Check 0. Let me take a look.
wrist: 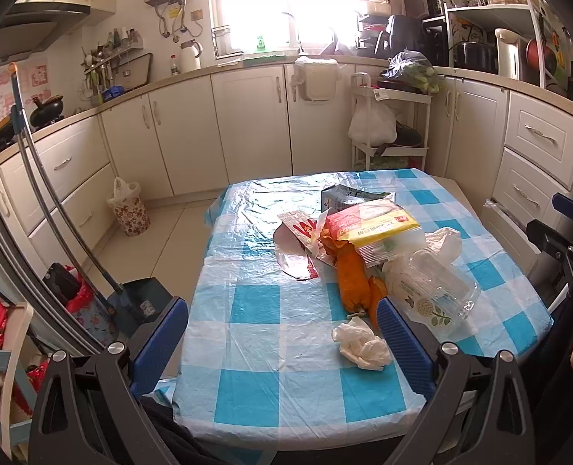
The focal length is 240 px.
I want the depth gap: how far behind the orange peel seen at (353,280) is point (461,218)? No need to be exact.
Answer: Approximately 0.12m.
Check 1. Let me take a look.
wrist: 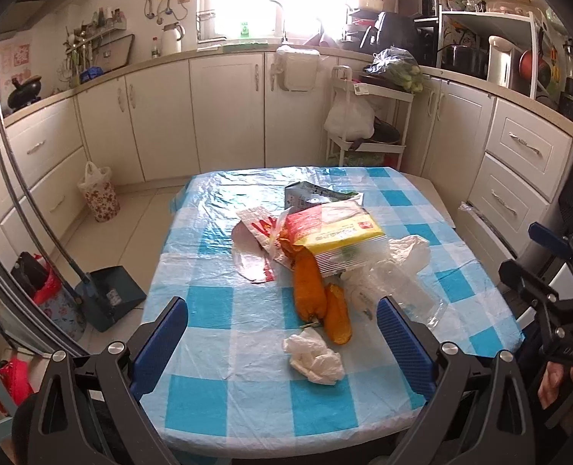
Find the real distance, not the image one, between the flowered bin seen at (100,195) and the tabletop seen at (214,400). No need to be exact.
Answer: Around 1.25m.
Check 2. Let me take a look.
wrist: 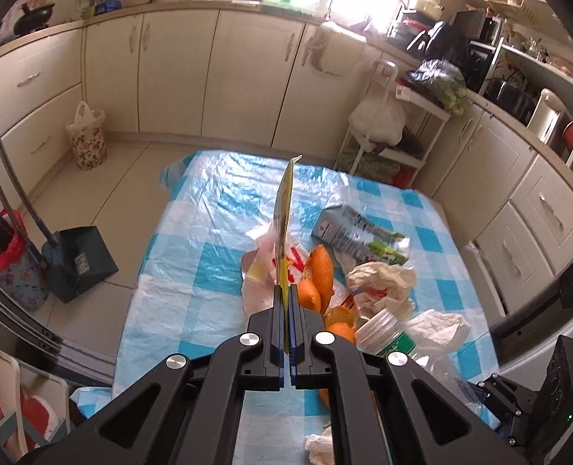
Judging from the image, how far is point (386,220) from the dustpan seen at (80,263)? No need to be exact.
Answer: Around 0.87m.
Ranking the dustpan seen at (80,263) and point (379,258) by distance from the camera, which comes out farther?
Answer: The farther one is the dustpan seen at (80,263).
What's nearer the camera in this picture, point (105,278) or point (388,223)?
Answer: Point (388,223), it seems.
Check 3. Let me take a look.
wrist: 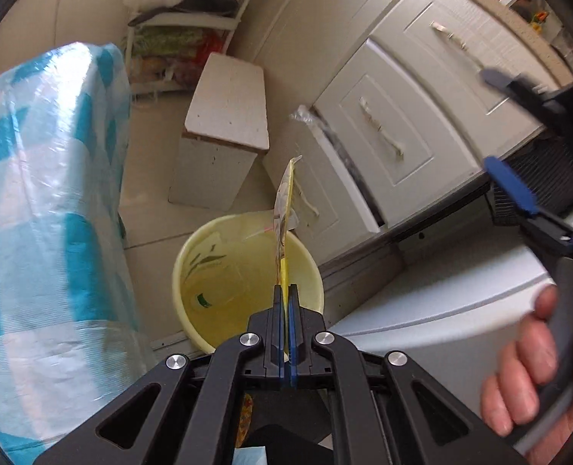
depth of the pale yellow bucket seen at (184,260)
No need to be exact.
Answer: Around 0.27m.
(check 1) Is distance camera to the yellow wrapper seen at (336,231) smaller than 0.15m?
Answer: nope
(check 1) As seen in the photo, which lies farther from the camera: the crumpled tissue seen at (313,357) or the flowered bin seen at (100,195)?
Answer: The flowered bin sits farther back.
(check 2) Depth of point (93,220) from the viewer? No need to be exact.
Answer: The camera is 0.69m from point (93,220).
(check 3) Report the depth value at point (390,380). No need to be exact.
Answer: Roughly 0.06m from the viewpoint.
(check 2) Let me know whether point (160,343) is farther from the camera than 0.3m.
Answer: nope
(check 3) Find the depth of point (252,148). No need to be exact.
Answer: The depth is 0.41m.
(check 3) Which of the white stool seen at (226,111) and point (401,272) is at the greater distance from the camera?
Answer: Probably point (401,272).
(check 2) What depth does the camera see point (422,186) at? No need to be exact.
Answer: That's 1.03m.
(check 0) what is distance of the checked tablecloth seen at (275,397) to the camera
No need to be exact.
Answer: The checked tablecloth seen at (275,397) sits about 0.17m away.
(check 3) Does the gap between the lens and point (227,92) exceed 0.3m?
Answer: yep
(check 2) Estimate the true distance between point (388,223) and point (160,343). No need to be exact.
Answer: About 0.36m apart.
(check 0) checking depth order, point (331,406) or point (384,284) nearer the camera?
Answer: Point (331,406), by the look of it.
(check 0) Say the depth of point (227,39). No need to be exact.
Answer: Depth: 1.26m.
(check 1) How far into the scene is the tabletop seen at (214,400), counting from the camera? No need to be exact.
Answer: Maybe 0.16m.
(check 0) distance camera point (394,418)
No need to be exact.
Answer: 0.14m.
